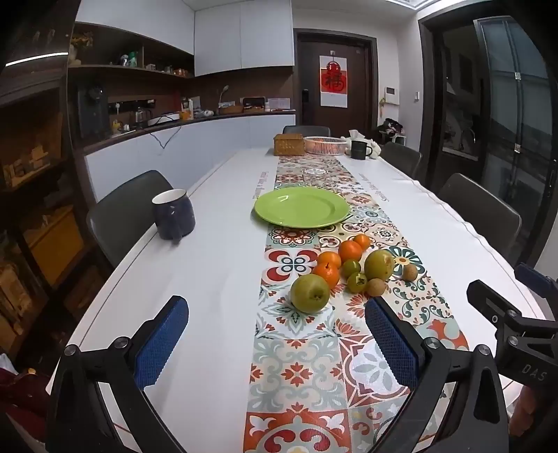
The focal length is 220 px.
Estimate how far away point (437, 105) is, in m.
1.296
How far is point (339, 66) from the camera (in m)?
1.855
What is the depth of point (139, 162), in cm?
97.7
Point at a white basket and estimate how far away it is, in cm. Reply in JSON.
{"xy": [314, 145], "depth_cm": 107.9}
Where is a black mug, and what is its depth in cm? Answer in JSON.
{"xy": [173, 211], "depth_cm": 37.7}
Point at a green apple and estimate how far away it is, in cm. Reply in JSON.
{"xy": [309, 290], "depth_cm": 24.3}
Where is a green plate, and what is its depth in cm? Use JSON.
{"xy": [291, 206], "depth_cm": 51.4}
